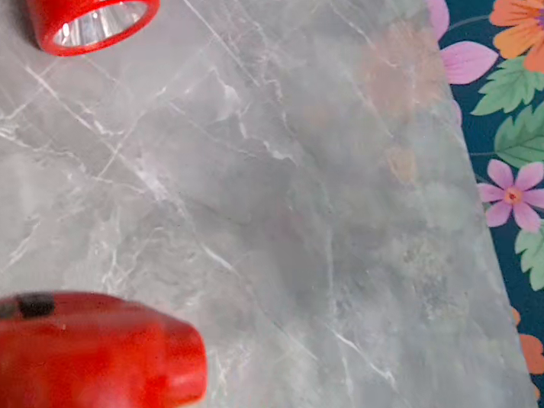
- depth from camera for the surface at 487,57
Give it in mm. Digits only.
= 556
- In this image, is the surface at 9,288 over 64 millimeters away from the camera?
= Yes.
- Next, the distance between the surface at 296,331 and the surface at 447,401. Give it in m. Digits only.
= 0.158
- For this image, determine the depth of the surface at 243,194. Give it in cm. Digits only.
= 25.9
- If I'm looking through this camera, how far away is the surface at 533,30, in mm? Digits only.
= 537
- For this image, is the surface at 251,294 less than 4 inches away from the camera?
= No.
